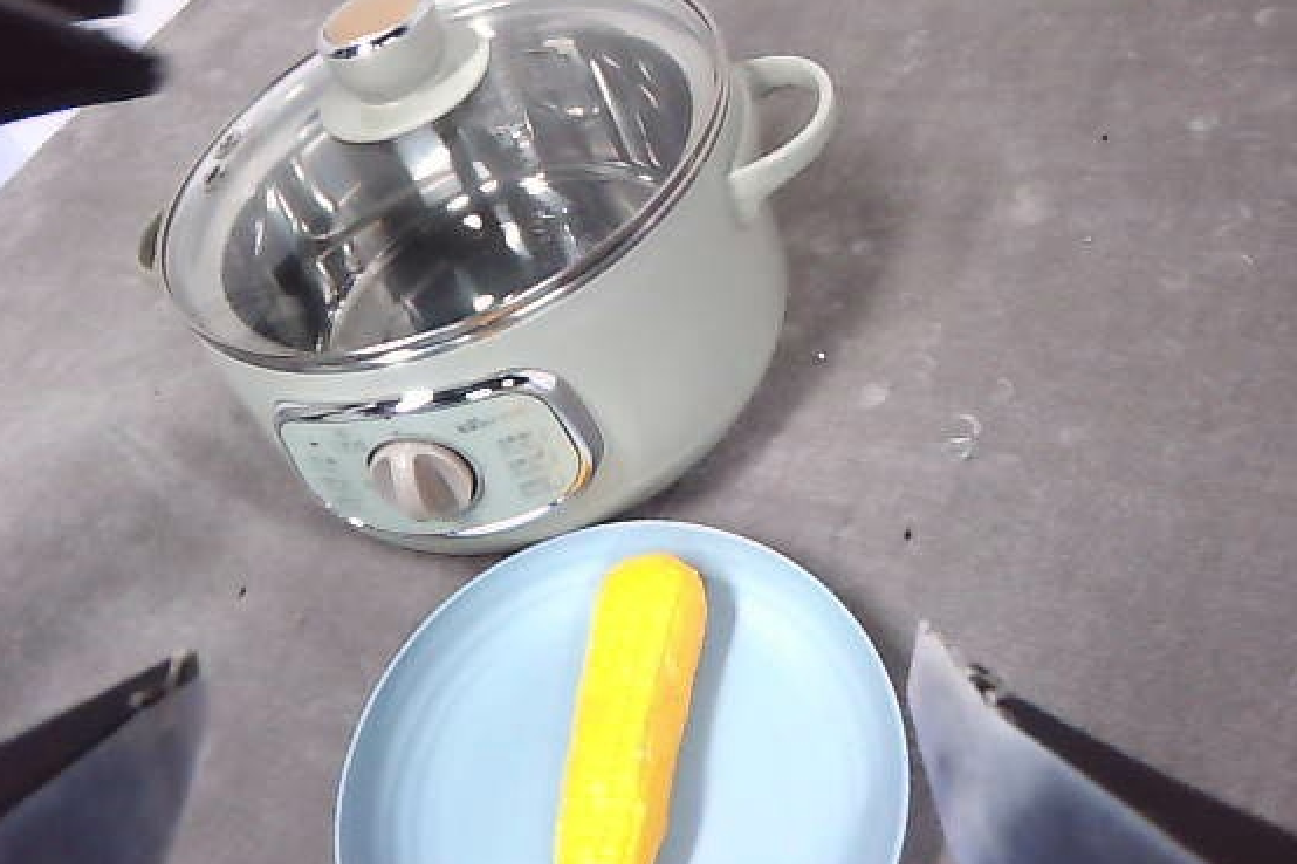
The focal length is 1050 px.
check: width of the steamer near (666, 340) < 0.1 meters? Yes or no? no
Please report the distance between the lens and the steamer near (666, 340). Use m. The camera is 0.381 meters from the steamer near (666, 340).
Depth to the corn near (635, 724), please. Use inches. Roughly 13.8 inches from the viewpoint.
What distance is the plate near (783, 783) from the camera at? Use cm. Somewhere near 35.6 centimeters.
